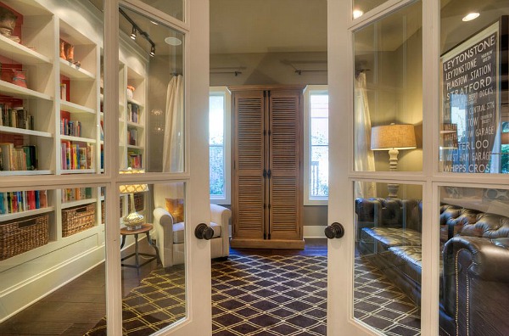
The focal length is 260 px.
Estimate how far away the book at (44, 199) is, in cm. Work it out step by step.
Endpoints: (43, 190), (43, 207)
True size: about 6.0 cm
Size in pixels = 207 - 190 = 17 px
Distance from the camera = focal length * true size / size in pixels = 260 * 6.0 / 17 = 91.8 cm
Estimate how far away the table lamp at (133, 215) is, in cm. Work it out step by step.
Endpoints: (133, 169), (133, 230)
True size: about 20.7 cm
Size in pixels = 230 - 169 = 61 px
Distance from the camera = focal length * true size / size in pixels = 260 * 20.7 / 61 = 88.2 cm
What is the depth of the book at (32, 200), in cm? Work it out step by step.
Endpoints: (31, 190), (32, 209)
True size: about 6.1 cm
Size in pixels = sqrt((32 - 31)^2 + (209 - 190)^2) = 19 px
Distance from the camera = focal length * true size / size in pixels = 260 * 6.1 / 19 = 83.5 cm
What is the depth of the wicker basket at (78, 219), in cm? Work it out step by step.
Endpoints: (61, 219), (96, 219)
True size: about 12.7 cm
Size in pixels = 96 - 61 = 35 px
Distance from the camera = focal length * true size / size in pixels = 260 * 12.7 / 35 = 94.3 cm
